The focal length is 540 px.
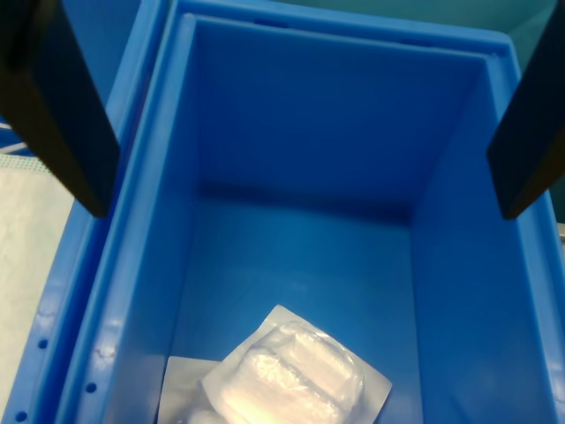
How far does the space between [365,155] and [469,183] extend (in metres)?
0.08

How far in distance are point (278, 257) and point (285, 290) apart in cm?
2.4

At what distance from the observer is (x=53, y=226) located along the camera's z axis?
0.32 metres

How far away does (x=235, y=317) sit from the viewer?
309mm

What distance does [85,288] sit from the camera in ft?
0.60

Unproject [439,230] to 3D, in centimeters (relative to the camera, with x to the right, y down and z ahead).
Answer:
(8.6, 1.1, 30.7)

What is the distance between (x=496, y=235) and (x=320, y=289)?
124 mm

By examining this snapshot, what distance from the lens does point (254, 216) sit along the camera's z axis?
359 mm

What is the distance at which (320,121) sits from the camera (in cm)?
30.8

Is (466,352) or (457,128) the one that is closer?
(466,352)

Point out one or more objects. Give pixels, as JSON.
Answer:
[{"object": "cotton packet", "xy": [295, 375]}]

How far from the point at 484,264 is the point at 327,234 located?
13.2cm

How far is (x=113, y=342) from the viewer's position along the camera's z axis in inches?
6.78

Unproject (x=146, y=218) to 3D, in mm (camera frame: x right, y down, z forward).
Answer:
(-50, 3, 197)

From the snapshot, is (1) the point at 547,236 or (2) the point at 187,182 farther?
(2) the point at 187,182

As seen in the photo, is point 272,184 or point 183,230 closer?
point 183,230

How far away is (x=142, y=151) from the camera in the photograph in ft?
0.69

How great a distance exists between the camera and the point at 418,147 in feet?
1.05
